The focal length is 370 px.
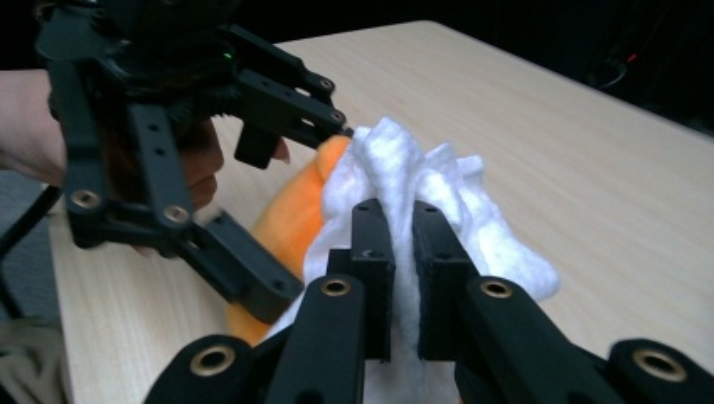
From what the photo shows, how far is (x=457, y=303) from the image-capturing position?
7.1 cm

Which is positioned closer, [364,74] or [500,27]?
[364,74]

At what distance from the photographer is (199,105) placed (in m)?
0.154

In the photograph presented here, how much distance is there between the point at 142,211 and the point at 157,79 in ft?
0.172

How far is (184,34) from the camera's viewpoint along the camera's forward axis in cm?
14.9

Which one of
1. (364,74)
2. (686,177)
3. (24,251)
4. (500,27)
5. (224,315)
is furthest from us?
(500,27)

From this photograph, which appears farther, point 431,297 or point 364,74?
point 364,74

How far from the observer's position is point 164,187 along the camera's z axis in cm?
11.5

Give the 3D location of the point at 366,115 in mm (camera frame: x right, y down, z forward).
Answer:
(10, -93, 394)

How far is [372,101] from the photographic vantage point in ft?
1.375

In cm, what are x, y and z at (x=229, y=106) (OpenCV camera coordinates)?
(-5.5, -4.1, 15.9)

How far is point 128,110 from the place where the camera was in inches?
4.99

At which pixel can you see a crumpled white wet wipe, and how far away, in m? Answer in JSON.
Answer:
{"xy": [421, 191], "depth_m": 0.113}

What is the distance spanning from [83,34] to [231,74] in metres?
0.052

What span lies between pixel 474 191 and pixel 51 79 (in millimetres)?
147

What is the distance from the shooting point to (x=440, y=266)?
0.236 feet

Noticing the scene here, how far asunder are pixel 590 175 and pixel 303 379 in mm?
373

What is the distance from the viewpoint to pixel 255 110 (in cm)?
16.4
